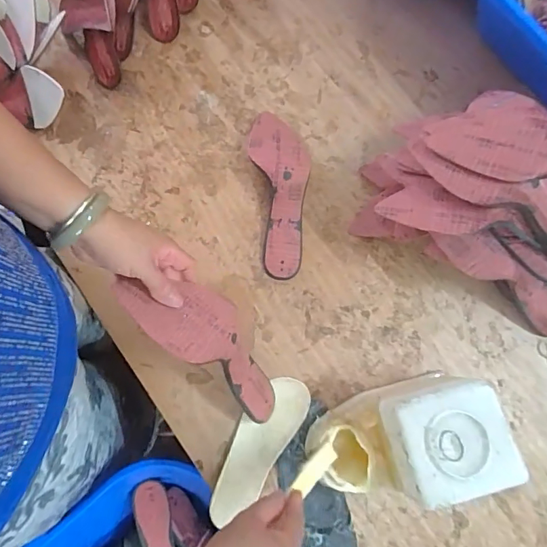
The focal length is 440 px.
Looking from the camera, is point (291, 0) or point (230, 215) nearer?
point (230, 215)

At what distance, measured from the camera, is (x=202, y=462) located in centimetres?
58.0

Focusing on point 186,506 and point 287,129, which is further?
point 186,506

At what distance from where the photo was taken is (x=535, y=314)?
0.624 meters

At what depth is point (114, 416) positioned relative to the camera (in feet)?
2.260

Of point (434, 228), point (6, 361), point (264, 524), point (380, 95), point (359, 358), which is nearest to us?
point (6, 361)

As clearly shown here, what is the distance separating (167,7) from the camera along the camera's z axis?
67.2cm

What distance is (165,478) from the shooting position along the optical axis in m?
0.721

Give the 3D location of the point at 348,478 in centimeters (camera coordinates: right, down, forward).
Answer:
(8.2, 22.8, 54.3)

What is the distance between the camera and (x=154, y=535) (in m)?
0.702

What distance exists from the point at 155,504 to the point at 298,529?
14.53 inches

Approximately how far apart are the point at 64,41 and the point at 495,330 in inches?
31.55

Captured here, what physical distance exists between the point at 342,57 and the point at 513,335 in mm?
498

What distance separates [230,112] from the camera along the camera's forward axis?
68.1 centimetres

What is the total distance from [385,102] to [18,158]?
0.559m

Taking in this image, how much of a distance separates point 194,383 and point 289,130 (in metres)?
0.392

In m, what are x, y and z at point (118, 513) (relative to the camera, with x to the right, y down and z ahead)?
(-0.249, 0.373, 0.736)

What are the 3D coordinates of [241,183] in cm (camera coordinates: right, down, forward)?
(-5.0, -13.9, 65.8)

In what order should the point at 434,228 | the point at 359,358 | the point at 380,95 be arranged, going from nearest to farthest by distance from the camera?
the point at 434,228 → the point at 359,358 → the point at 380,95

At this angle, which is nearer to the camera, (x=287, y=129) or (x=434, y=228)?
(x=434, y=228)

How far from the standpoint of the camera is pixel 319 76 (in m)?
0.702

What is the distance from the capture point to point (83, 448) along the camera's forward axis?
0.544 metres

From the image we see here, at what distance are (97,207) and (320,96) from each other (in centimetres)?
44.6
